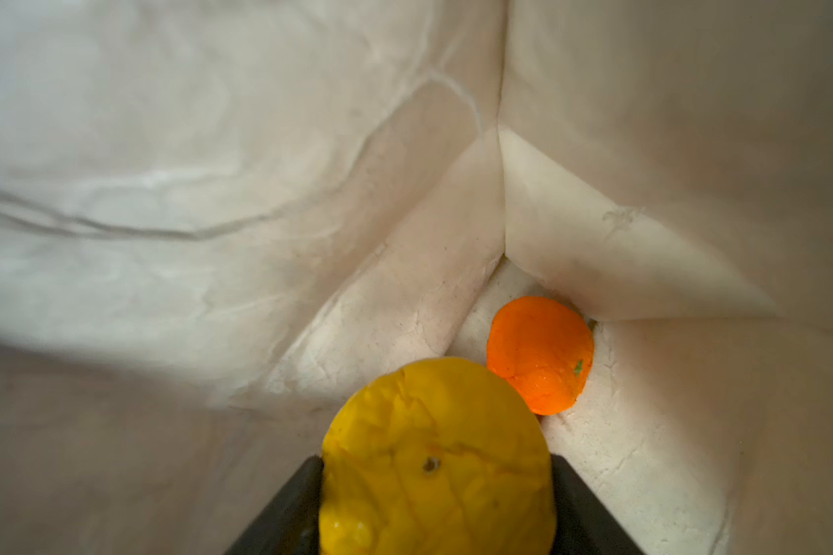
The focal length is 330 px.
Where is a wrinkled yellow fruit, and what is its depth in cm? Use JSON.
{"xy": [438, 516], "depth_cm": 7.3}
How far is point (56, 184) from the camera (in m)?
0.061
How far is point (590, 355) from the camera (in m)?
0.194
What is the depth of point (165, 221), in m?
0.074
